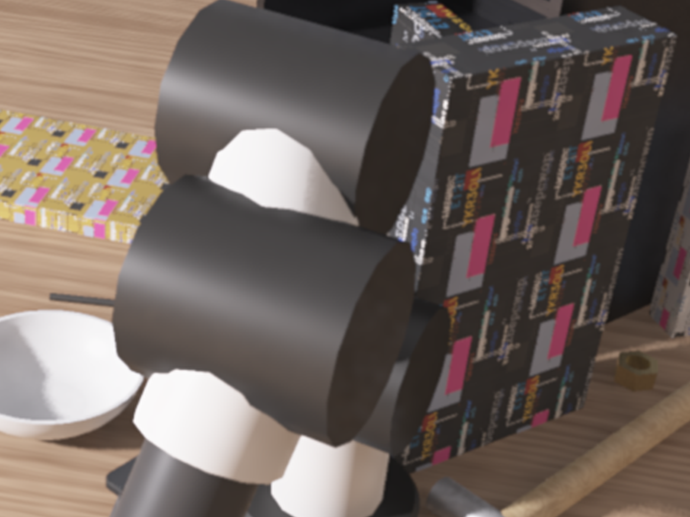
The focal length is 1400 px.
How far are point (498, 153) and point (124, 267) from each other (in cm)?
35.5

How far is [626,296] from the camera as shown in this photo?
1.22 metres

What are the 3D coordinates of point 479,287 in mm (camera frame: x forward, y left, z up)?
(954, -92, -20)

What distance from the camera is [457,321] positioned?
0.96 metres

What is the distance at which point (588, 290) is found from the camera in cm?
103.1

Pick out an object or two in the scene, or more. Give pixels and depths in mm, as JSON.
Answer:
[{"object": "book", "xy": [45, 175], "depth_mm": 1296}, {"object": "nut", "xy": [636, 370], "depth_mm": 1130}, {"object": "bowl", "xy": [42, 375], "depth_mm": 1061}, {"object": "hammer", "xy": [566, 488], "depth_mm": 982}]

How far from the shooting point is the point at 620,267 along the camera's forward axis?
46.73 inches

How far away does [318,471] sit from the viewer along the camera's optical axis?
2.901 feet

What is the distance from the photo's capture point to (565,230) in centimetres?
97.9

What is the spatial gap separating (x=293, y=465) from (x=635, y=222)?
0.42m

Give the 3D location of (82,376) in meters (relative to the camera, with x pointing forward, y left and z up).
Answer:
(1.063, 0.199, -0.089)

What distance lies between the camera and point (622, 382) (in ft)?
3.73

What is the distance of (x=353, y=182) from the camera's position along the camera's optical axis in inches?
24.96
